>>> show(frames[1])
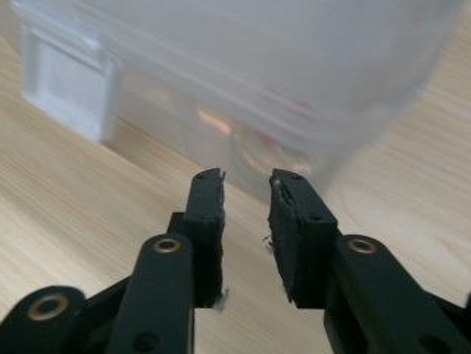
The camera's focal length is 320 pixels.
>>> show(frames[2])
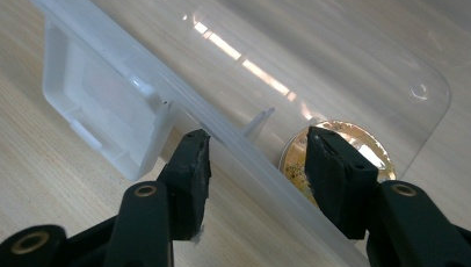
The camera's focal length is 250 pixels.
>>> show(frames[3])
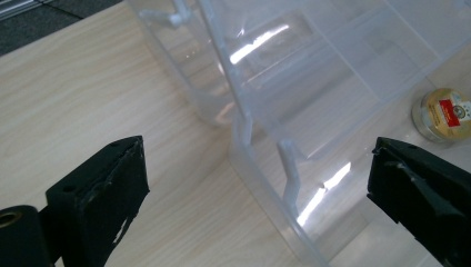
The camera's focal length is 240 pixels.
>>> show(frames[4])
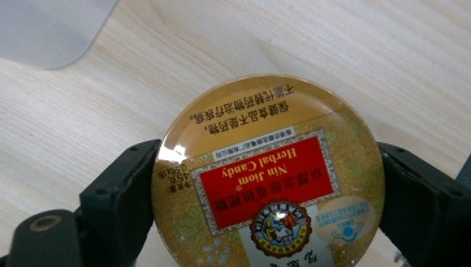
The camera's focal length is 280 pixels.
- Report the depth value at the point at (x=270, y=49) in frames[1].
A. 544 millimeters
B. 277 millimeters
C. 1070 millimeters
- B
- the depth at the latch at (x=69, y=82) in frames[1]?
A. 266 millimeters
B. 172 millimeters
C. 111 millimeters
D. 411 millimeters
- B
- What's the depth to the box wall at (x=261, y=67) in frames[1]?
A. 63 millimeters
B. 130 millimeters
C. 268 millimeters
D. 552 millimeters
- C
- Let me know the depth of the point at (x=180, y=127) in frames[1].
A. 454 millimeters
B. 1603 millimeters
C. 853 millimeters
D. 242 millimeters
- D
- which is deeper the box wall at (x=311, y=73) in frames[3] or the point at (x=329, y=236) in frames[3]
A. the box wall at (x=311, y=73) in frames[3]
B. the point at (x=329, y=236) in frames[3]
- A
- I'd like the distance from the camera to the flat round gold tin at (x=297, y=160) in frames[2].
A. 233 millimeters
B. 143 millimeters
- B
